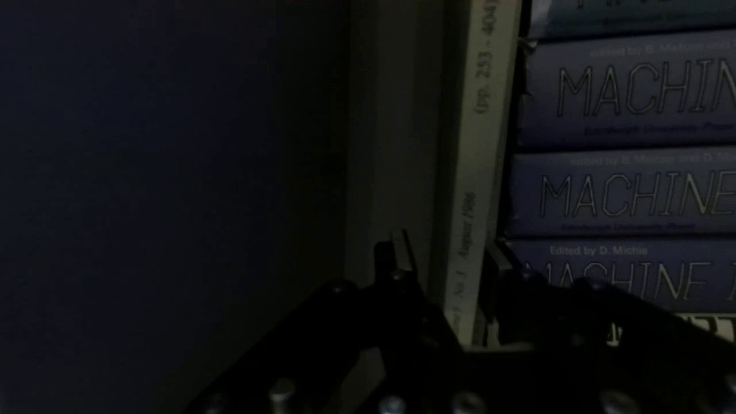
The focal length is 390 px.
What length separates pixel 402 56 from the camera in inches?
12.47

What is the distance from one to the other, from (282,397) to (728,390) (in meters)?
0.09

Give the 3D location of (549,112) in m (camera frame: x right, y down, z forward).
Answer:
(0.077, -0.038, 0.161)

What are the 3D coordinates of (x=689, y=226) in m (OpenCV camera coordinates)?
(0.140, 0.009, 0.169)

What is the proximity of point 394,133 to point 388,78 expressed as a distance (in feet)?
0.15

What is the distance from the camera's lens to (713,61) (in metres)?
0.15

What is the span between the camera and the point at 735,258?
0.552ft

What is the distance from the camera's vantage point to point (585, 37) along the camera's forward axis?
0.16 metres

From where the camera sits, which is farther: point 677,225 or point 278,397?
point 677,225

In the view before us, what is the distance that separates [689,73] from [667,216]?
0.06 metres

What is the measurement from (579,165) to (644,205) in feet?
0.11

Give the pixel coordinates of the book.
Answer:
[479, 144]

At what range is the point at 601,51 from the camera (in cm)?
15.4

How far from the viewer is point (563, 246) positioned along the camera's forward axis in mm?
179

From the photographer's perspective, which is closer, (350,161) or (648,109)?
(648,109)

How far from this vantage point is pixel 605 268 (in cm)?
17.8

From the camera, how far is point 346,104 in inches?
12.74

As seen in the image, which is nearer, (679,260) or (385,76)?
(679,260)
